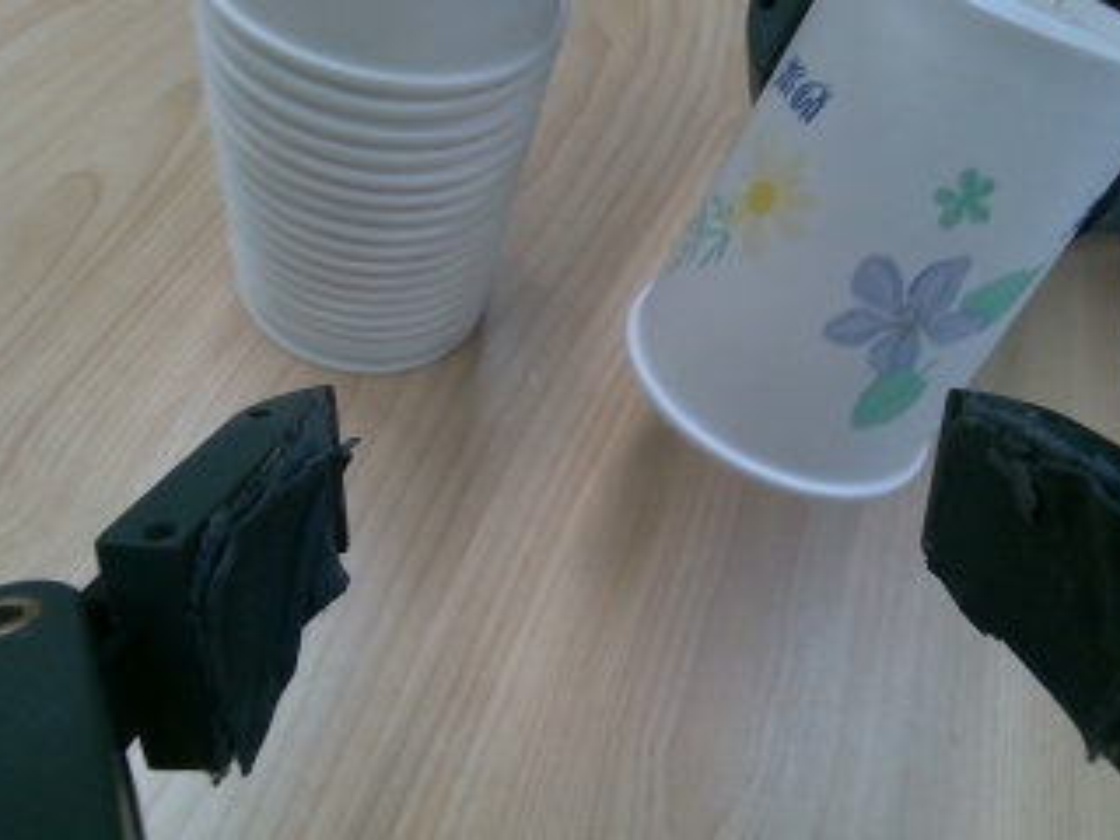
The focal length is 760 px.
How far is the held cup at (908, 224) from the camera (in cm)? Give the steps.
Actual size ≈ 5.5 cm
Edges: (752, 116), (1025, 306)
Apparent size = √((1025 − 752)² + (306 − 116)²) = 333 px
Depth = focal length × actual size / apparent size = 760 × 5.5 / 333 = 12.6 cm
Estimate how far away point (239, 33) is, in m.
0.132
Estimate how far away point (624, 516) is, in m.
0.208
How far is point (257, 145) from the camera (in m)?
0.152
